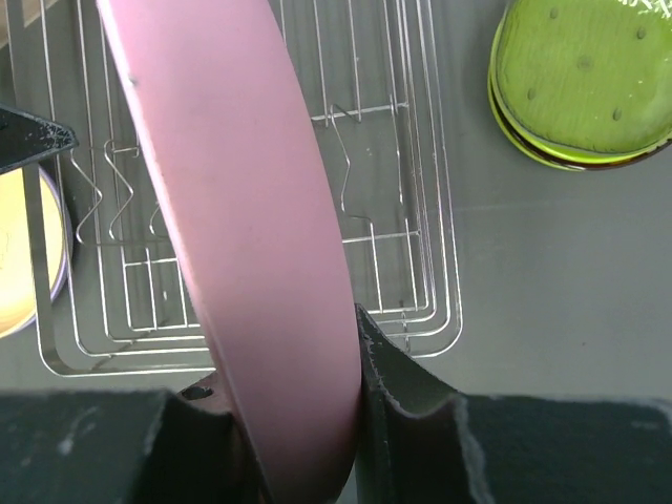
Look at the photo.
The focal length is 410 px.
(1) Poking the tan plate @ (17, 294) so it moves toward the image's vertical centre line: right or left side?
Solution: left
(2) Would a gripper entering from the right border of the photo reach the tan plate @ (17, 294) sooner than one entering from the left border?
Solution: no
